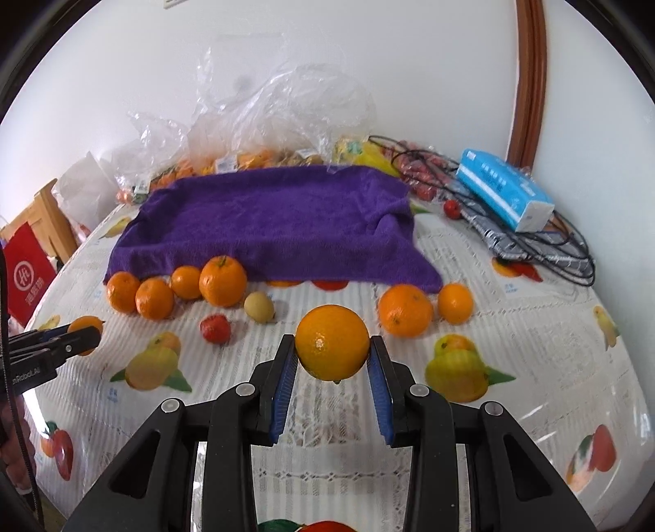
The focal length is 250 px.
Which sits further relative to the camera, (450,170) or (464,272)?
(450,170)

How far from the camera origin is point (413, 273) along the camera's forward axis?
22.0cm

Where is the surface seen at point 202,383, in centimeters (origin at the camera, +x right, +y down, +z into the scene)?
(-9.4, 7.6, 15.4)

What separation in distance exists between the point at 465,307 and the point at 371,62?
1.635 ft

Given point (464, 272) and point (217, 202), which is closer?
point (464, 272)

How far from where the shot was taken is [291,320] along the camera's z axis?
0.201 m

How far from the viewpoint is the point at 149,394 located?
14.0 centimetres

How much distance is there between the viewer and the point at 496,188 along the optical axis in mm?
289

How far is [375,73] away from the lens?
38.3 centimetres

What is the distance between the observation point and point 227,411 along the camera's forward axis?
0.062 metres

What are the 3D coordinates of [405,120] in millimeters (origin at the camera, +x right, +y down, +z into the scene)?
(159, -343, 454)

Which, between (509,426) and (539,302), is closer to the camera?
(509,426)

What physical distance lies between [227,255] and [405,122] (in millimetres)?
473

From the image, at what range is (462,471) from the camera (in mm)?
104

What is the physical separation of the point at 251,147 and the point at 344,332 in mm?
418

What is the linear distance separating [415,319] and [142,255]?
10.83 inches

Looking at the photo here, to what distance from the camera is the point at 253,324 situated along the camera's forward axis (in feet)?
0.646

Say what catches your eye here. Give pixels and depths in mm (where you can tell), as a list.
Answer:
- small yellow fruit (258, 308): 188 mm
- blue tissue pack (504, 194): 278 mm
- red bag (28, 278)
- small red fruit (215, 328): 171 mm
